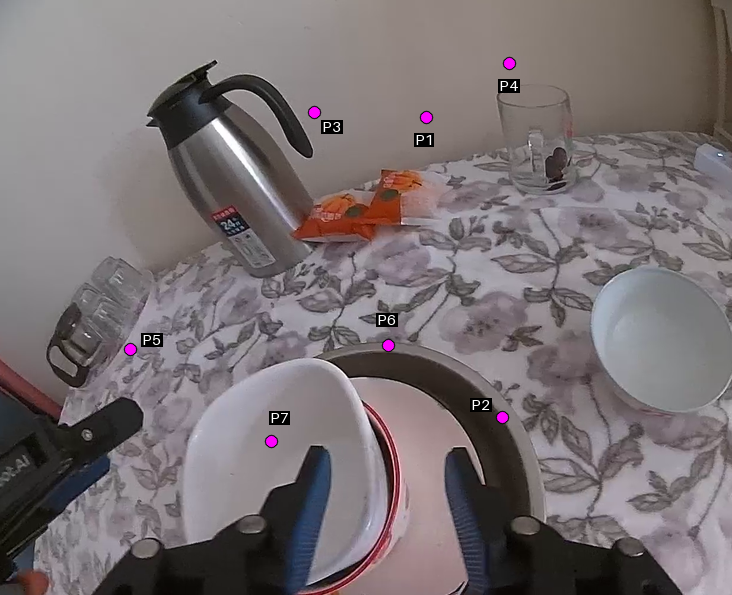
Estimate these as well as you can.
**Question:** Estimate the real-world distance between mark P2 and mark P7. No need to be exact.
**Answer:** 5 inches.

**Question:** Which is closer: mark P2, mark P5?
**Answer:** Mark P2.

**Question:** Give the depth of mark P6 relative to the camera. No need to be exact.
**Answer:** 10 inches.

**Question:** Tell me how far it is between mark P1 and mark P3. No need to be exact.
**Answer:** 6 inches.

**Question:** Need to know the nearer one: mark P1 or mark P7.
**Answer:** Mark P7.

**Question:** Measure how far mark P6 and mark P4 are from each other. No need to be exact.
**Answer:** 17 inches.

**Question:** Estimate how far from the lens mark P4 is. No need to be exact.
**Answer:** 16 inches.

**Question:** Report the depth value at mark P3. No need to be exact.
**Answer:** 19 inches.

